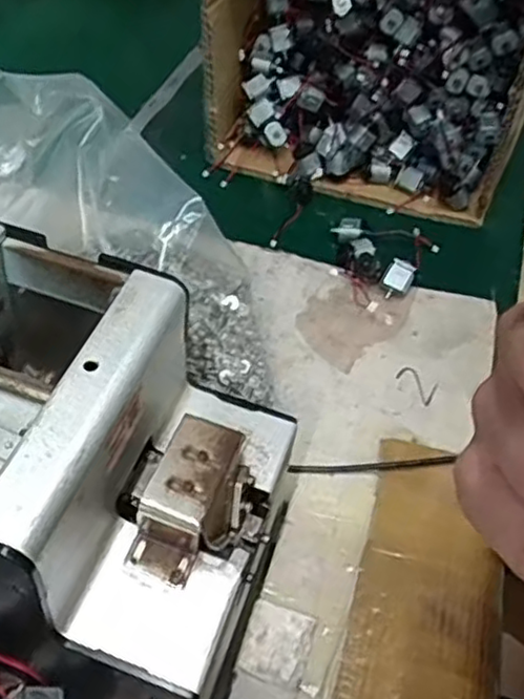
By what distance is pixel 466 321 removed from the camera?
475 mm

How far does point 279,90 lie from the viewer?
1.864 ft

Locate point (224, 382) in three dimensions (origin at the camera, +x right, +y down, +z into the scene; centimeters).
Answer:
(-2.0, 1.7, 37.3)

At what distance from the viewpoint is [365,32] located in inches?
22.41

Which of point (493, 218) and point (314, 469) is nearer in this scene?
point (314, 469)

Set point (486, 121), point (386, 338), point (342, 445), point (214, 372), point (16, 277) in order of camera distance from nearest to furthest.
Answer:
point (16, 277)
point (214, 372)
point (342, 445)
point (386, 338)
point (486, 121)

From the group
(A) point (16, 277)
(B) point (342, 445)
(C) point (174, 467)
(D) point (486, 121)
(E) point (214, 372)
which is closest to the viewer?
(C) point (174, 467)

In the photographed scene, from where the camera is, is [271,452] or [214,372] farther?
[214,372]

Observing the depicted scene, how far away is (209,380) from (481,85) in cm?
32.8

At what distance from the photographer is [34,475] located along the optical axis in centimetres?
21.9

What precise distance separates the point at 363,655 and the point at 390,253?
0.266 metres

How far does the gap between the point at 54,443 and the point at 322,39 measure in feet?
1.501

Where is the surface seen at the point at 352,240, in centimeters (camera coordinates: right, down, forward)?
(6.5, -7.9, 50.8)

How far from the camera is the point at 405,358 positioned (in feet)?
1.489

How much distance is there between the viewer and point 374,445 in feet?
1.344

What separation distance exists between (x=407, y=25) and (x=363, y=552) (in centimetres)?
39.4

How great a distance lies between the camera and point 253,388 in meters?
0.387

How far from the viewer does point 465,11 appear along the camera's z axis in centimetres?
51.8

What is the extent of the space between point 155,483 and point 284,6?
0.447m

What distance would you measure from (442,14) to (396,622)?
17.31 inches

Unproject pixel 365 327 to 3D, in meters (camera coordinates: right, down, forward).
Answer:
(0.069, -0.015, 0.471)

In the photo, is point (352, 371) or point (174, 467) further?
point (352, 371)

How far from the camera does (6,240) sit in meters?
0.294
